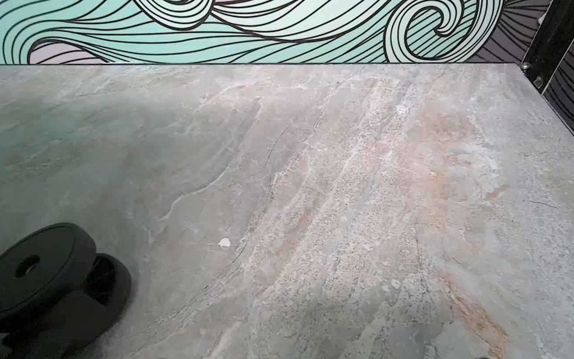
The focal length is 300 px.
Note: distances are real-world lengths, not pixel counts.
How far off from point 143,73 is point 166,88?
55mm

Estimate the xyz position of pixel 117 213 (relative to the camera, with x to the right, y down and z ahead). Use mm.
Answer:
(-127, 25, 238)

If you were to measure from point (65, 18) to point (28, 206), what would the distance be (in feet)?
0.961

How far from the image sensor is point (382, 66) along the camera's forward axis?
0.392m

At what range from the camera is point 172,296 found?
0.620 feet

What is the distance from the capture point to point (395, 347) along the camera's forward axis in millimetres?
158

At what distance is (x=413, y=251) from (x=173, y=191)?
19.1cm

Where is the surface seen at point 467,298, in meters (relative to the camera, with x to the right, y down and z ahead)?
(0.115, 0.070, 0.173)

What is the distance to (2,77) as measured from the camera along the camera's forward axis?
39.6 centimetres

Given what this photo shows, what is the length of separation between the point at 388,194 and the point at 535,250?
0.109 m

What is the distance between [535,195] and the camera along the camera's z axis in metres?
0.226

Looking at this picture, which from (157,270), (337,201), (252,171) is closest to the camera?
(157,270)

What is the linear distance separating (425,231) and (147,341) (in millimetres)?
193

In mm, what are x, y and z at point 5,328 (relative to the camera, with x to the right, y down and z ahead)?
(-137, 69, 154)

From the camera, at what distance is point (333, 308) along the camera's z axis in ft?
0.579

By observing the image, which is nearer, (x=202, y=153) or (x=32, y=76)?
(x=202, y=153)

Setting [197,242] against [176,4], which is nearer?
[197,242]

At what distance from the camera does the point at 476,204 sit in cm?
22.3

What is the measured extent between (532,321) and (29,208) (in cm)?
36.1

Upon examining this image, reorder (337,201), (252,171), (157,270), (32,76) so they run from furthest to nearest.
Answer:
(32,76) > (252,171) > (337,201) > (157,270)

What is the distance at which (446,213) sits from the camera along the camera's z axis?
218 millimetres

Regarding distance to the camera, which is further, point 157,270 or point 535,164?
point 535,164

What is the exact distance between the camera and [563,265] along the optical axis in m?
0.183
